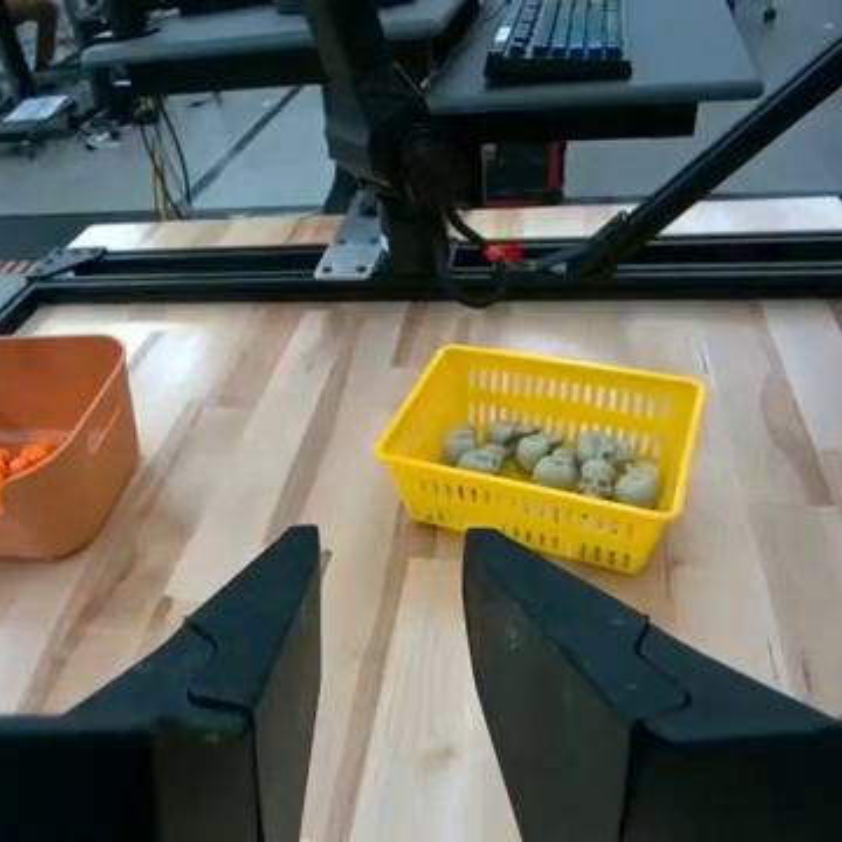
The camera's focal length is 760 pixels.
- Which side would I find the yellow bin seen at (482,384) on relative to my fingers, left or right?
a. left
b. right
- b. right
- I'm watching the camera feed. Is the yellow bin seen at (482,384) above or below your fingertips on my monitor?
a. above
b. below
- a. above
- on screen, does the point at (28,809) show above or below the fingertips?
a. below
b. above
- a. below
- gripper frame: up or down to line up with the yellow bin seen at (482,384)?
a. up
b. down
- b. down
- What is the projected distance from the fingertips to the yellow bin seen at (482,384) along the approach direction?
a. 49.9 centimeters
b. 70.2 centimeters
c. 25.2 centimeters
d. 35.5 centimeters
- d. 35.5 centimeters
